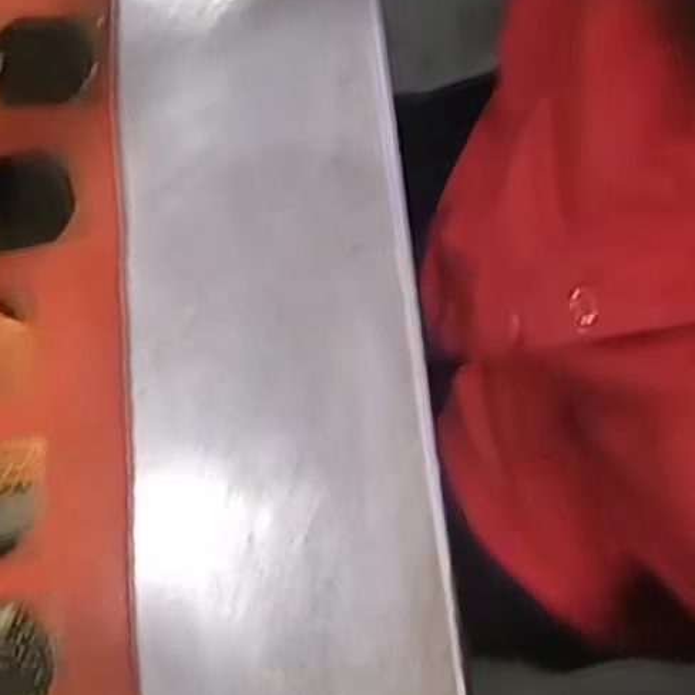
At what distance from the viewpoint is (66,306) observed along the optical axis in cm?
35.3

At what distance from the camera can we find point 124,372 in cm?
34.7

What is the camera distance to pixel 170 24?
41.7cm

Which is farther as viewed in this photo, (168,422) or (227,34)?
(227,34)

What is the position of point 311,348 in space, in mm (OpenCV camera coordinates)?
(-16, 1, 358)

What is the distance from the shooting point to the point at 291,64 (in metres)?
0.417

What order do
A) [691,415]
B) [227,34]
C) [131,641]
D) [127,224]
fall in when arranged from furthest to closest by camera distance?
[227,34], [127,224], [131,641], [691,415]

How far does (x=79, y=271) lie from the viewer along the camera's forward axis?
1.185ft

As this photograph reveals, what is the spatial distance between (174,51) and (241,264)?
4.55 inches

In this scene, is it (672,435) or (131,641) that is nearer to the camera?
(672,435)

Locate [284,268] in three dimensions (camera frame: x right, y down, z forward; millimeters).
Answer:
(-29, -34, 376)

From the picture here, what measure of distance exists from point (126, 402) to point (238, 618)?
101mm

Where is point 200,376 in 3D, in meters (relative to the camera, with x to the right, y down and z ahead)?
(-0.063, 0.013, 0.349)

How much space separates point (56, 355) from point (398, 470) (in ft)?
0.498

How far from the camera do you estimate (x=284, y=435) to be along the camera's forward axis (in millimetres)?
345

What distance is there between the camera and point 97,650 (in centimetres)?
30.2

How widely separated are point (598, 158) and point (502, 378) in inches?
6.58

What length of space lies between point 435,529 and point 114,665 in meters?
0.140

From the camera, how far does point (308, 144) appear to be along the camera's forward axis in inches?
15.77

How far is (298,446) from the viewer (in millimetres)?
345

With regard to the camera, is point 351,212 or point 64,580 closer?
point 64,580

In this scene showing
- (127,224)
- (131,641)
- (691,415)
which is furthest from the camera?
(127,224)
